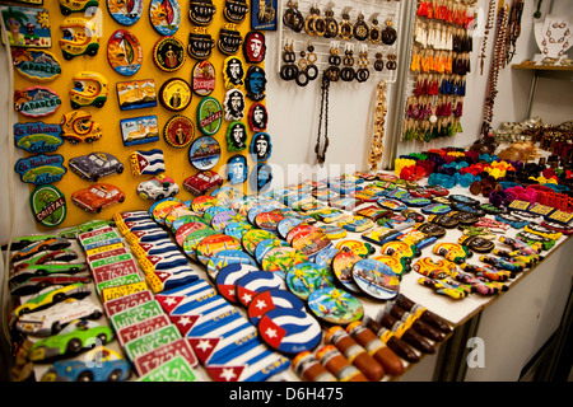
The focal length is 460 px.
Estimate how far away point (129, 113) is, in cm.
78.0
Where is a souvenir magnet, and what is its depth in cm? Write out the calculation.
Position in the image: (289, 331)
Edge pixels: (257, 326), (321, 336)
Apparent size = sqrt((321 - 257)^2 + (336 - 326)^2) = 65 px
Real size: about 7.7 cm
Depth = focal length * real size / apparent size = 460 * 7.7 / 65 = 54.5 cm
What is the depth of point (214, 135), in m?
0.894
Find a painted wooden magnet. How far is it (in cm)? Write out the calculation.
Position in the image: (41, 169)
Edge pixels: (15, 171), (66, 168)
Apparent size = sqrt((66 - 15)^2 + (171 - 168)^2) = 51 px
Real size: about 7.8 cm
Depth = focal length * real size / apparent size = 460 * 7.8 / 51 = 70.4 cm
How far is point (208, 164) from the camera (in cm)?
89.8
